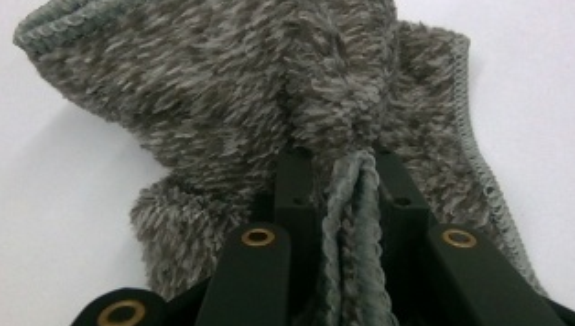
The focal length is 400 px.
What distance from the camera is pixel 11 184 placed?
149mm

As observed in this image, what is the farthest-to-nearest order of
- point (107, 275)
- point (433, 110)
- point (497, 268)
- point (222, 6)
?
point (107, 275)
point (433, 110)
point (222, 6)
point (497, 268)

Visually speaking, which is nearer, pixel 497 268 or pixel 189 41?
pixel 497 268

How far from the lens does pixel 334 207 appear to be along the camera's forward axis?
83 mm

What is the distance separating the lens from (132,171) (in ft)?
0.47

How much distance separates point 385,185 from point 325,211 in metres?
0.01

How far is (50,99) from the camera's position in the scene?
159 mm

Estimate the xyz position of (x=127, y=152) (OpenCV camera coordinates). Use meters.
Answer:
(-0.058, -0.004, 0.146)

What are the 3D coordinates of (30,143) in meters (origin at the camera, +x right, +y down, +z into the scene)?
(-0.098, -0.007, 0.154)

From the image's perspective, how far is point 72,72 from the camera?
9.0 centimetres

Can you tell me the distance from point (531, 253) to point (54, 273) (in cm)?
15.0

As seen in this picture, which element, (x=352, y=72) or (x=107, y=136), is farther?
(x=107, y=136)

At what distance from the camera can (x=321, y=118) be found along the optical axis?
0.09m

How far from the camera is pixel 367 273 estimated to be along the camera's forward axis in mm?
76

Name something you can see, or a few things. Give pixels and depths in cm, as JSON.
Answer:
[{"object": "cloth", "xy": [231, 81], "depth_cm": 9.2}]

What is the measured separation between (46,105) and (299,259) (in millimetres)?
134

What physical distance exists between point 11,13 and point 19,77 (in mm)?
37

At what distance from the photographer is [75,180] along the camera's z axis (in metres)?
0.14
